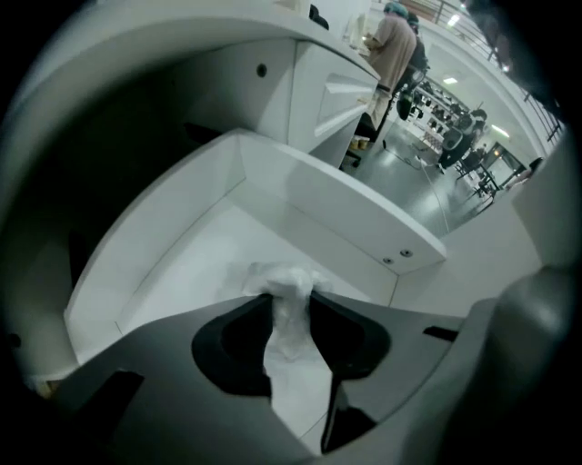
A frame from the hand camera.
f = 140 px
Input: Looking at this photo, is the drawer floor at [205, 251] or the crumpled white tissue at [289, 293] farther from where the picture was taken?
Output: the drawer floor
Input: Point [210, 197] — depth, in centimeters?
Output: 17.2 cm
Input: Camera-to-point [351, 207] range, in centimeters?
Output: 13.7 cm
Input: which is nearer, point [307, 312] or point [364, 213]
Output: point [307, 312]
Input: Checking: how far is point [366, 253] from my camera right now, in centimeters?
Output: 16.9 cm
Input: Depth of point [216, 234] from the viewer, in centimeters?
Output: 16.6 cm
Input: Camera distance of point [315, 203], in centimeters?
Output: 16.4 cm
